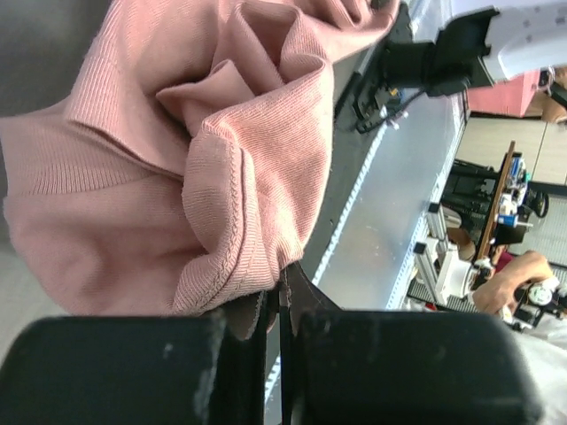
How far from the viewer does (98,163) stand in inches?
4.81

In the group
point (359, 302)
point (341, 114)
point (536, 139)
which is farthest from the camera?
point (536, 139)

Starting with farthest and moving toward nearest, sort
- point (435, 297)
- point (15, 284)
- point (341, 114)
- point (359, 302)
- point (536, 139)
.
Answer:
point (536, 139), point (435, 297), point (359, 302), point (341, 114), point (15, 284)

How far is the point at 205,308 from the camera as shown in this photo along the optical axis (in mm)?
95

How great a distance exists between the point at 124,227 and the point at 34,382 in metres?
0.104

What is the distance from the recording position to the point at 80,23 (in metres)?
0.196

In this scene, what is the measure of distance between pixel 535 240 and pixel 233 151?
13.804 ft

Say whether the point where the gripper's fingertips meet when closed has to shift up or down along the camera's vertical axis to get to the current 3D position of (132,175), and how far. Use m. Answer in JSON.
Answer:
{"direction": "up", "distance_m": 0.032}

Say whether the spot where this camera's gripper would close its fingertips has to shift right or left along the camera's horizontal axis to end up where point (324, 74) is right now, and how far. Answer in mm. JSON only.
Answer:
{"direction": "right", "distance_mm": 18}

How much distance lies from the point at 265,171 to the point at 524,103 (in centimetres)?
104.4

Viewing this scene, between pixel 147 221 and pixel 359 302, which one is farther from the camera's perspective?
pixel 359 302

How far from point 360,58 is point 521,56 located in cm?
18.2

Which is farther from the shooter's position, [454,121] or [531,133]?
[531,133]

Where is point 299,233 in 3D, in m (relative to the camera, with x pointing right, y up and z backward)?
(0.005, -0.007, -0.129)

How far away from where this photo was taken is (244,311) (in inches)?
3.27

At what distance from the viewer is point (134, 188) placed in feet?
0.418

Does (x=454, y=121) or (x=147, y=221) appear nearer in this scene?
(x=147, y=221)

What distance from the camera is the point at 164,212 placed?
0.128 metres

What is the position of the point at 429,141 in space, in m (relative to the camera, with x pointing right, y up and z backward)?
(0.319, 0.161, -0.761)

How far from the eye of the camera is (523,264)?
0.928 metres

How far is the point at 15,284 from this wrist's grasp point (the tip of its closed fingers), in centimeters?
15.9

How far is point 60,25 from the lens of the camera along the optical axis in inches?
7.43

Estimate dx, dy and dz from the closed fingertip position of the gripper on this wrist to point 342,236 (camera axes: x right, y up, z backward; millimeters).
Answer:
(89, -15, -364)

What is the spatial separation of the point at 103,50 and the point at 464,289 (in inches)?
43.16

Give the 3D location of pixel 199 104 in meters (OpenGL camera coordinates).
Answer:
(-0.036, 0.047, -0.147)

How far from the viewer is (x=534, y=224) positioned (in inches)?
138.84
